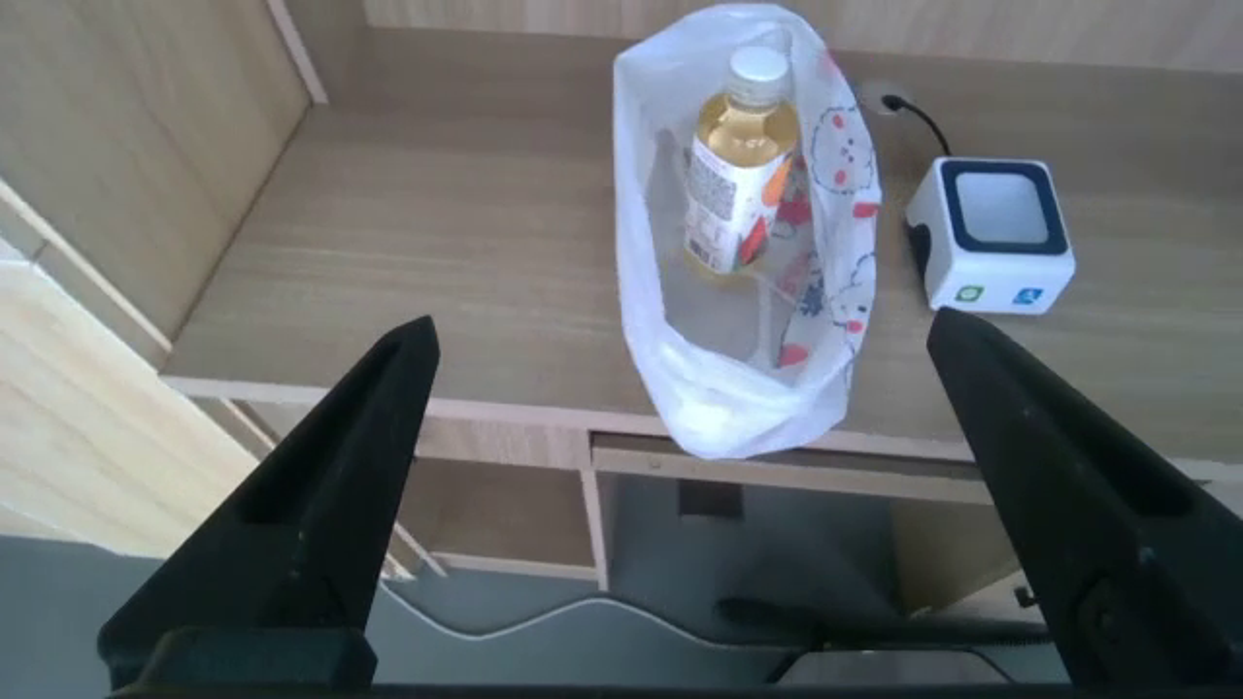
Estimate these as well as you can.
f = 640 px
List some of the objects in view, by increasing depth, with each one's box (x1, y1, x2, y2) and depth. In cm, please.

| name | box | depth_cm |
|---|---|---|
| clear juice bottle | [686, 47, 798, 276] | 40.0 |
| white plastic bag | [614, 4, 882, 458] | 45.6 |

